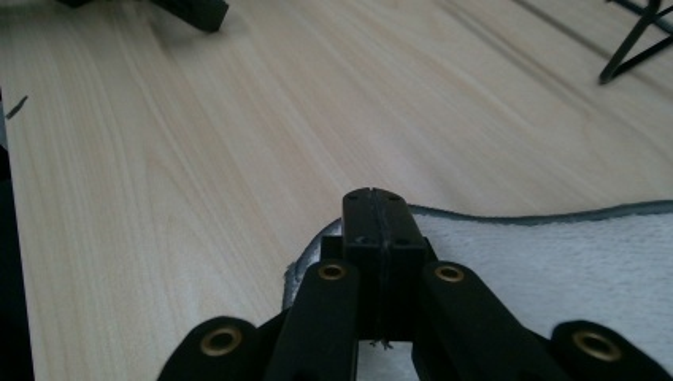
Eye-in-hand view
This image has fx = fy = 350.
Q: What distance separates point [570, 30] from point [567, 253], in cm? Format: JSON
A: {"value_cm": 13.3}
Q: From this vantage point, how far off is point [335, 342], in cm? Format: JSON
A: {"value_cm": 5.2}
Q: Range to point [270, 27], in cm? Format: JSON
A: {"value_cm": 21.3}
